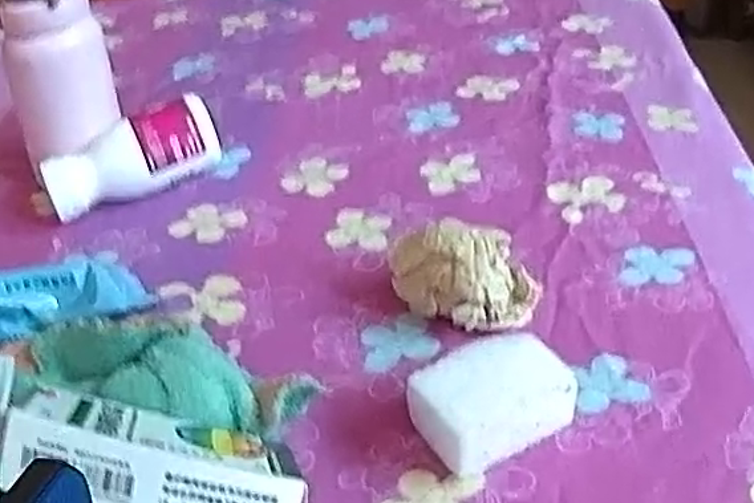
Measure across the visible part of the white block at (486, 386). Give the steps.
Real span ≈ 4.9 cm
Opposite edges: (464, 345), (522, 451)
Apparent span = √((522 - 464)² + (451 - 345)²) = 121 px
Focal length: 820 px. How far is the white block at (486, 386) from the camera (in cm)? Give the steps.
Depth = focal length × real span / apparent span = 820 × 4.9 / 121 = 33.2 cm
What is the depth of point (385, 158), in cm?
51.6
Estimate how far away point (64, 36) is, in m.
0.449
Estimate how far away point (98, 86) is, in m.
0.479
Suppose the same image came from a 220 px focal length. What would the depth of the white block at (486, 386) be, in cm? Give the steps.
Depth = focal length × real span / apparent span = 220 × 4.9 / 121 = 8.9 cm
